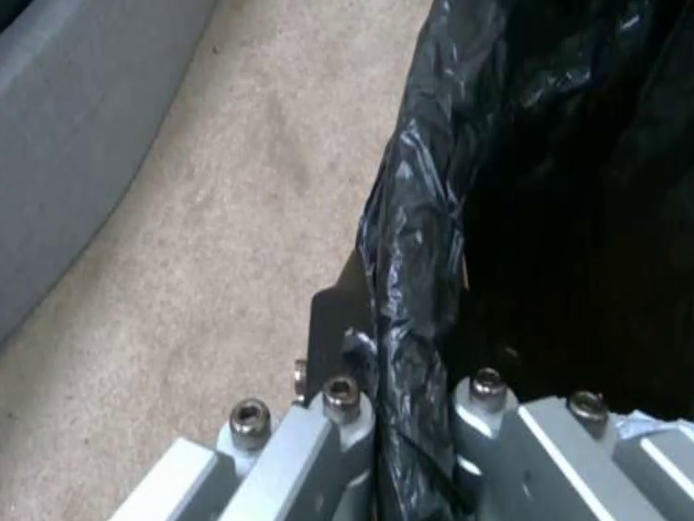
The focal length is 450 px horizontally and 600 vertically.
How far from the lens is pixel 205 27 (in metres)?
0.721

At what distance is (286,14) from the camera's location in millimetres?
715

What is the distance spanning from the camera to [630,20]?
19.1 centimetres

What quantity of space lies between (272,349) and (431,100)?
1.152ft

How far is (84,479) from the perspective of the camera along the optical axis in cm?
40.4

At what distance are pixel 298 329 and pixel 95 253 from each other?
0.901ft

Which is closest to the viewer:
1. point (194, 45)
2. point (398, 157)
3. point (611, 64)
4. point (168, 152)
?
point (398, 157)

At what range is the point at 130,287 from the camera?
501 millimetres

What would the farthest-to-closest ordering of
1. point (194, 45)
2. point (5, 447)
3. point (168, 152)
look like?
1. point (194, 45)
2. point (168, 152)
3. point (5, 447)

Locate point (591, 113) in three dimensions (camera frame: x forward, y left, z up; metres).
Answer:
(0.204, -0.108, 0.048)

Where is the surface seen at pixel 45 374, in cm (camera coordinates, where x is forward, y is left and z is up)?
(46.1, 32.7, -9.3)

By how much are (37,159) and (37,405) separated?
0.193 m

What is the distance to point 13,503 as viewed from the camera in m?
0.400

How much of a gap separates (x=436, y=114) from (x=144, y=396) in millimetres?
411

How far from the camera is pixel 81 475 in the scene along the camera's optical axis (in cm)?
40.7

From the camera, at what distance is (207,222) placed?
0.534m

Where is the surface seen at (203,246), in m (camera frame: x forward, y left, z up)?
(0.516, 0.168, 0.012)

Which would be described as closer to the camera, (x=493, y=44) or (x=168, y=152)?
(x=493, y=44)

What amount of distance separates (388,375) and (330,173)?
0.457 metres

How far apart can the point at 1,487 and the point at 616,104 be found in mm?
546

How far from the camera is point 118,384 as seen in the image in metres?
0.447

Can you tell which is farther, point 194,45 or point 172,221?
point 194,45

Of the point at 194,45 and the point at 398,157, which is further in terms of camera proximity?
the point at 194,45
